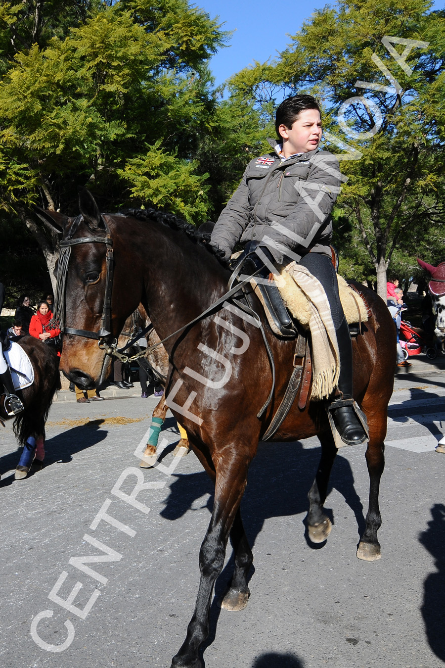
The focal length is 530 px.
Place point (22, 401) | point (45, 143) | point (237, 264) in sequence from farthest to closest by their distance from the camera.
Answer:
point (45, 143)
point (22, 401)
point (237, 264)

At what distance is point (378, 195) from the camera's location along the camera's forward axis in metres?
17.4

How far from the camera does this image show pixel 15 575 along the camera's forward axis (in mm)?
3961

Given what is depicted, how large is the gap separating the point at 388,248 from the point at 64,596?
1081 inches

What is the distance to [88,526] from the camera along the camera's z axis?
4797 millimetres

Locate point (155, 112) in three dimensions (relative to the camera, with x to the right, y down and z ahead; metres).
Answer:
(-1.52, -5.04, 12.17)

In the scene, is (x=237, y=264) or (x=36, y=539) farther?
(x=36, y=539)

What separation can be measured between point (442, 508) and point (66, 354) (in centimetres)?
386

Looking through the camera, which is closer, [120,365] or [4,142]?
[4,142]

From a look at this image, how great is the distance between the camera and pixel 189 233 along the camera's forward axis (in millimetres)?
3273

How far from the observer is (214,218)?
16.3m

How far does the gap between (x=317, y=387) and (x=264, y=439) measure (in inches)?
19.2

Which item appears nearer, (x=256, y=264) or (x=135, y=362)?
(x=256, y=264)

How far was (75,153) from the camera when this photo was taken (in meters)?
10.9

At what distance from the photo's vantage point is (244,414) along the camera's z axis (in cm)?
314

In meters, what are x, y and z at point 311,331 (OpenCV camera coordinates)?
(0.57, -0.02, 3.44)

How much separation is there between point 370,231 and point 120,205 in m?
17.1

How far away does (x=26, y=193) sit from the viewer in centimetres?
1248

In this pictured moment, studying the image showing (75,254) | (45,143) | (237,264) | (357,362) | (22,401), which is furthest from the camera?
(45,143)

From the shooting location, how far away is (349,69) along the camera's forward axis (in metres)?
15.4

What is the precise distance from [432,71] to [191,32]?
23.9 feet

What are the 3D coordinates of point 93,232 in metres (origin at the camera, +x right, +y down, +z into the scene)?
(-0.68, -0.53, 2.83)

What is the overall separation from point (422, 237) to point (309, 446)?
22252 millimetres
